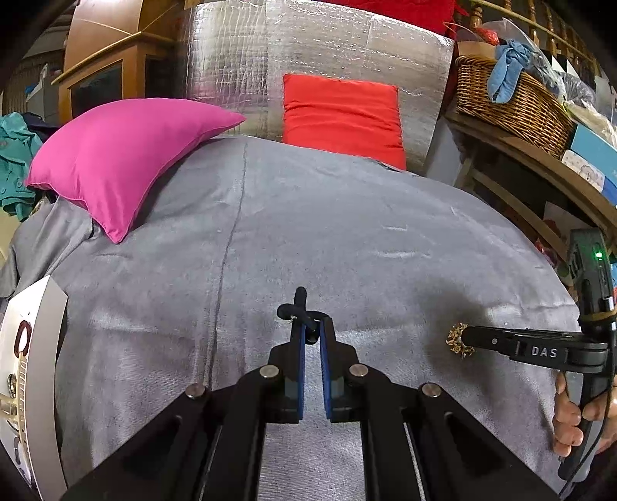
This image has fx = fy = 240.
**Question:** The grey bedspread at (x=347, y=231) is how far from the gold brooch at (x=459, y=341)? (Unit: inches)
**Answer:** 8.5 in

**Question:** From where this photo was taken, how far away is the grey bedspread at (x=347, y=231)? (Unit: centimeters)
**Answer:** 34.2 cm

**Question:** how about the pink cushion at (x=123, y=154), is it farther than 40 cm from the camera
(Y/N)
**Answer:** N

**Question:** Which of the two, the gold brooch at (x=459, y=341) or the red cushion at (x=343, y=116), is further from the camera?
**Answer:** The red cushion

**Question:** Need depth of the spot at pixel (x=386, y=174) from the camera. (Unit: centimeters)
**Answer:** 54.1 cm

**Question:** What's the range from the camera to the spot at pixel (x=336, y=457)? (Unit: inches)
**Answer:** 5.1 in

